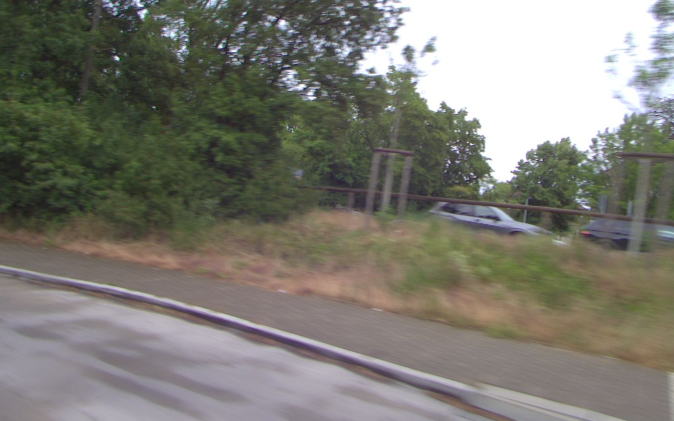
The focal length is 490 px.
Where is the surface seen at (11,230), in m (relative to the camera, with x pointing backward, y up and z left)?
(-10.62, -0.40, 6.87)

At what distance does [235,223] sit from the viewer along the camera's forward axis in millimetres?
11523

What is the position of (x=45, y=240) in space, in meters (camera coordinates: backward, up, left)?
(-10.09, -0.59, 5.87)

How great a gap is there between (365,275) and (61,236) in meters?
6.36

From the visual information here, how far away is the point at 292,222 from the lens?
11788 millimetres

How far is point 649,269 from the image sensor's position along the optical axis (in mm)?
8024

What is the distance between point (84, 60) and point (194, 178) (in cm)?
484

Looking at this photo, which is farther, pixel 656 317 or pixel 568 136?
pixel 568 136

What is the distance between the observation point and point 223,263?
30.7 ft

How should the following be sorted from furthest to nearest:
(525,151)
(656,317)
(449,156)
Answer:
(525,151) > (449,156) > (656,317)

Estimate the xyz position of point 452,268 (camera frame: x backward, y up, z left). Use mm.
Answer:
(-8187, -926, -1945)

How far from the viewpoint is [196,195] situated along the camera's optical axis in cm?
1147

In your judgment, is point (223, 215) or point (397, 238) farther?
point (223, 215)

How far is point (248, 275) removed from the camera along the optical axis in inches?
351

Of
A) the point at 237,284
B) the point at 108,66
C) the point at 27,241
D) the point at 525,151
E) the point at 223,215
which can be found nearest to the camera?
the point at 237,284

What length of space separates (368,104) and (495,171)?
3080 centimetres

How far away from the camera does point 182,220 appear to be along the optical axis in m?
10.4

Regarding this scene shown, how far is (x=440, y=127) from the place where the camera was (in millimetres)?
34844

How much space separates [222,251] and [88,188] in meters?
3.78

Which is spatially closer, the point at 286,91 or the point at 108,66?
the point at 286,91

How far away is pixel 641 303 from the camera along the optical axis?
7576mm

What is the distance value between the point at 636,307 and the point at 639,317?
561 mm

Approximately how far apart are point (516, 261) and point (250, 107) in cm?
713
